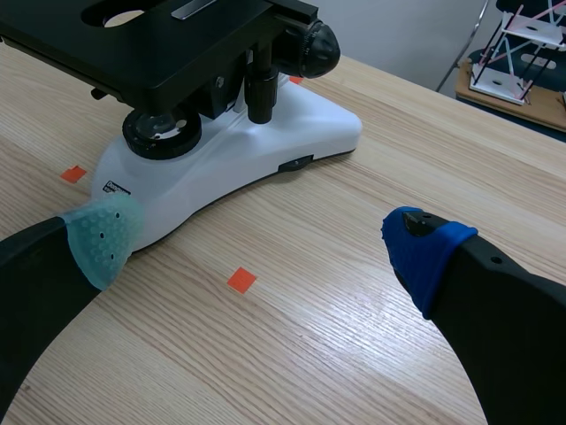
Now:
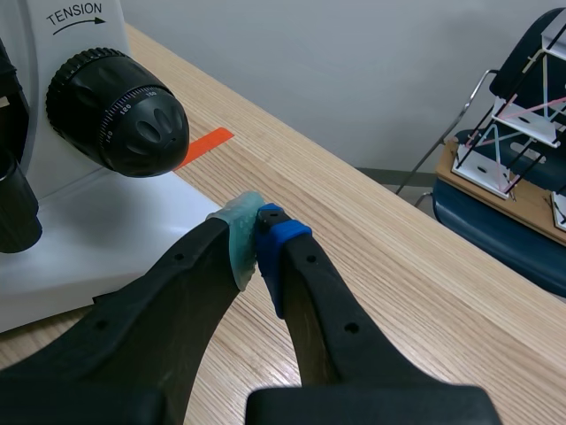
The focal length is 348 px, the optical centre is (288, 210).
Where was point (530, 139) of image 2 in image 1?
[538, 46]
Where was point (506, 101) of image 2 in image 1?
[513, 13]
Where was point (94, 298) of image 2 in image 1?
[279, 166]
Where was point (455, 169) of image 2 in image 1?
[473, 86]
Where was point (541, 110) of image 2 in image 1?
[547, 15]
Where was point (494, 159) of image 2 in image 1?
[507, 71]
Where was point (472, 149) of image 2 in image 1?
[486, 66]
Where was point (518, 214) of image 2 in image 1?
[534, 116]
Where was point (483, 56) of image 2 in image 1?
out of view
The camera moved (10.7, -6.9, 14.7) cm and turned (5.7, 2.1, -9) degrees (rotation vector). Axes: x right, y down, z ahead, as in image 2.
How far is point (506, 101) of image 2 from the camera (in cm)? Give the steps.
Same point in image 1: (513, 13)
Lens distortion: small
Corrected for the turn = (513, 13) rotated by (-5.7, -2.1, 9) degrees = (509, 94)
Shift in y = 94 - 101 = -7 px, too small to triangulate
Estimated depth ~ 79.3 cm
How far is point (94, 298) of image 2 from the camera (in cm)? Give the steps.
Same point in image 1: (279, 166)
Lens distortion: small
Corrected for the turn = (279, 166) rotated by (-5.7, -2.1, 9) degrees = (271, 199)
Shift in x = 271 - 94 = 177 px
Pixels from centre = 271 - 288 = -17 px
Depth = (focal length * move right - pixels from centre * move ahead) / shift = (348 * 10.7 - (-17) * 14.7) / 177 = (3723.6 - (-249.9)) / 177 = 3973.5 / 177 = 22.4 cm
